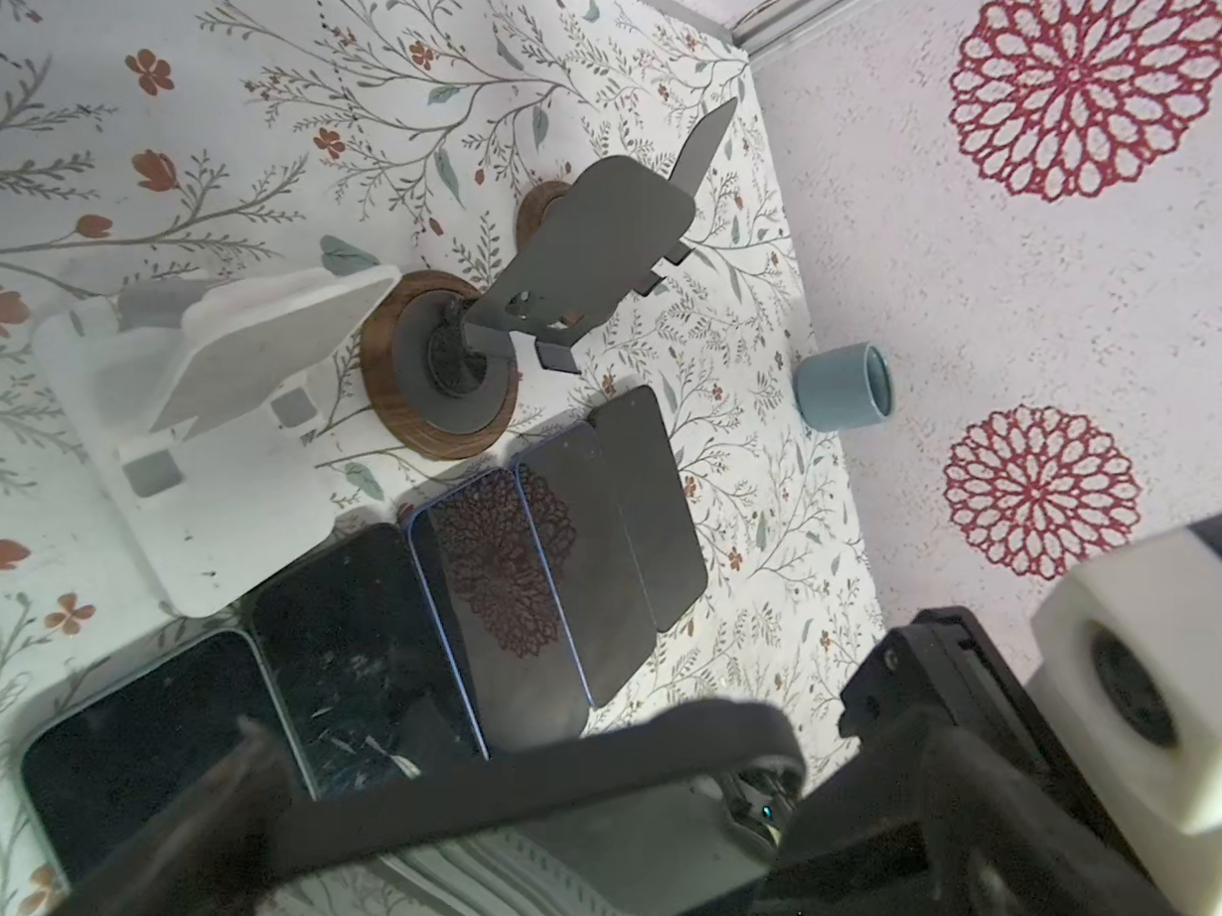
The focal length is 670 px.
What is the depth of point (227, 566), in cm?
25.4
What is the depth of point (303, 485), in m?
0.28
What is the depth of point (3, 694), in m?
0.21
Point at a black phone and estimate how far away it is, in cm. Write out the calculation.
Pixel: (346, 634)
Endpoints: (278, 696), (439, 635)
Apparent span = sqrt((439 - 278)^2 + (696 - 635)^2) = 172 px
True span ≈ 6.9 cm
Distance from the camera = focal length * true span / apparent span = 670 * 6.9 / 172 = 26.9 cm
